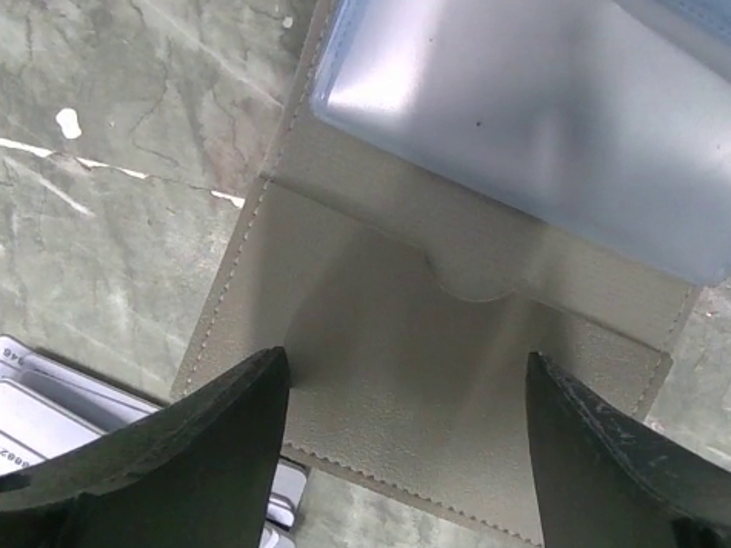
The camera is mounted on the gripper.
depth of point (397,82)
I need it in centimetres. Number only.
13.0

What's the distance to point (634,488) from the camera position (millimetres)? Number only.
73

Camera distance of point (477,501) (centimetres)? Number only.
16.4

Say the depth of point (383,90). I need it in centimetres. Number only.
13.2

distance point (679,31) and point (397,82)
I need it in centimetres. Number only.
5.2

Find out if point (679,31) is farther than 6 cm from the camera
Yes.

